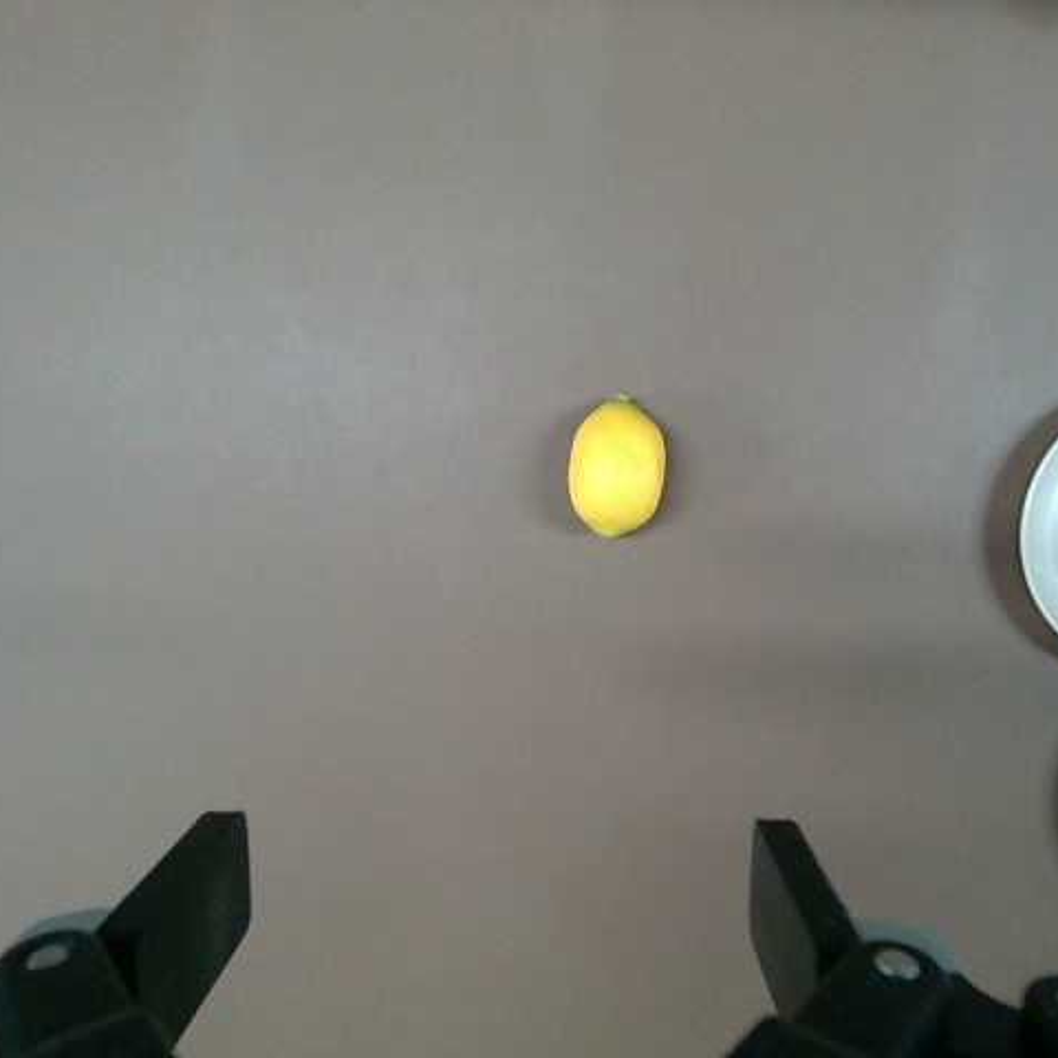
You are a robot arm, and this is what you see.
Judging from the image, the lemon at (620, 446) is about 3.5 in long.
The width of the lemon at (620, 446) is 2.4 in.
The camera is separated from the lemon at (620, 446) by 21.3 in.
